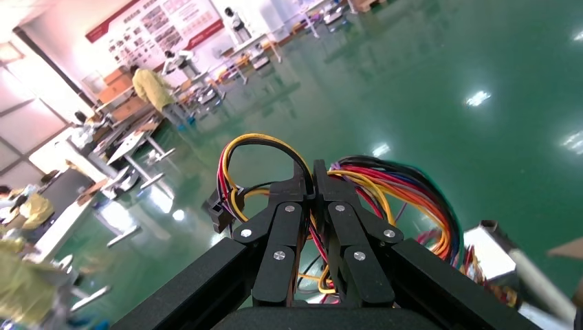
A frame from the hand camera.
Q: How far back from the lens is pixel (511, 292)? (in metres)
A: 0.419 m
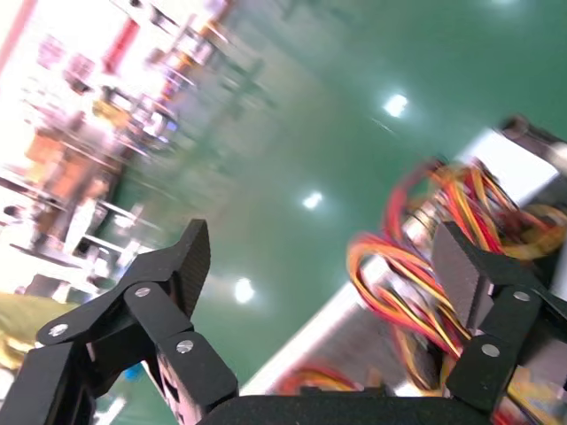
Q: How far back from the lens is pixel (483, 390)? (in metres)
A: 0.074 m
